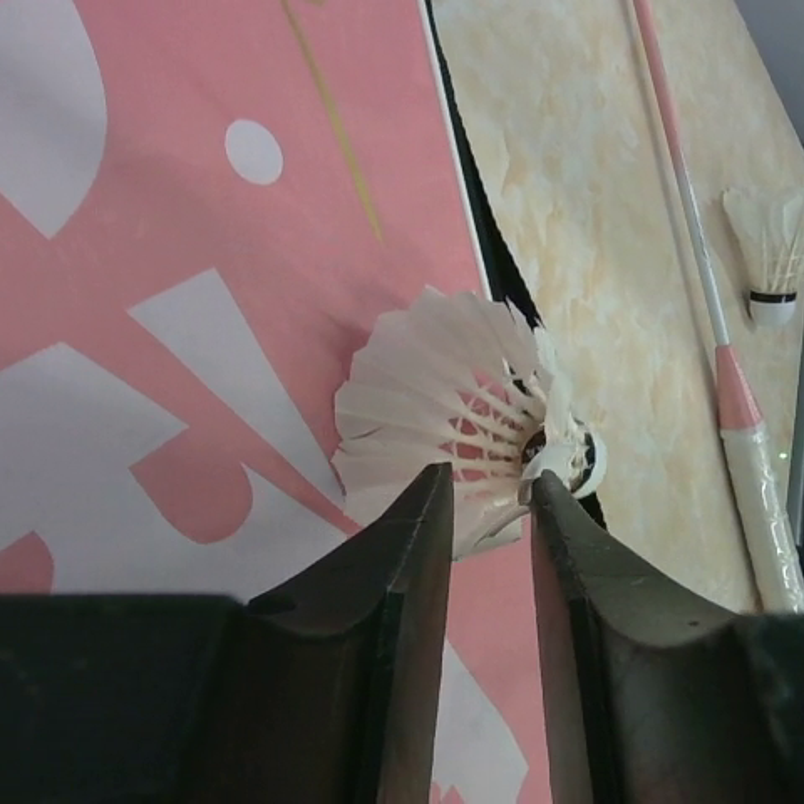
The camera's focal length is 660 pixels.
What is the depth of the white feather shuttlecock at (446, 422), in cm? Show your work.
True size ≈ 6.4 cm
Edges: (390, 312), (508, 541)
Size in the image = √((508 − 390)² + (541 − 312)²) = 258 px
Depth = focal length × true size ÷ size in the image = 660 × 6.4 ÷ 258 = 16.4 cm
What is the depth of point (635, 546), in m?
0.289
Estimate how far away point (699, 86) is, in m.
0.389
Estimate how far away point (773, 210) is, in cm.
36.1
